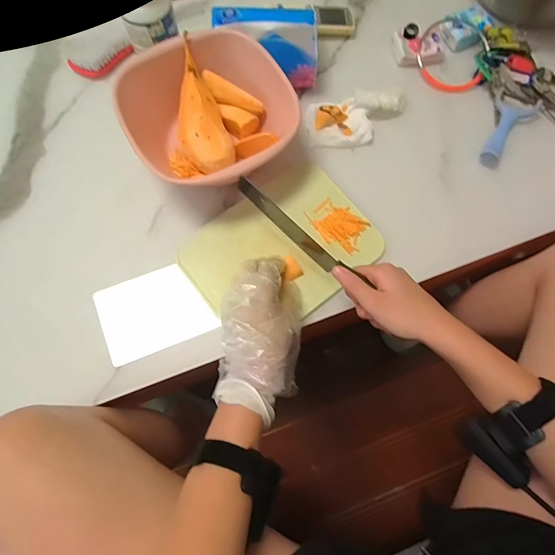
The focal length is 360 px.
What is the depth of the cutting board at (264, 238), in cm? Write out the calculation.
Edge pixels: (209, 306), (349, 200)
Actual size ≈ 24.4 cm
Size in pixels = √((349 - 209)² + (306 - 200)²) = 176 px
Depth = focal length · actual size / size in pixels = 360 · 24.4 / 176 = 49.9 cm
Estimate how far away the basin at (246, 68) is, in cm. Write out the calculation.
Edge pixels: (114, 107), (299, 107)
Actual size ≈ 25.1 cm
Size in pixels = 299 - 114 = 185 px
Depth = focal length · actual size / size in pixels = 360 · 25.1 / 185 = 48.8 cm
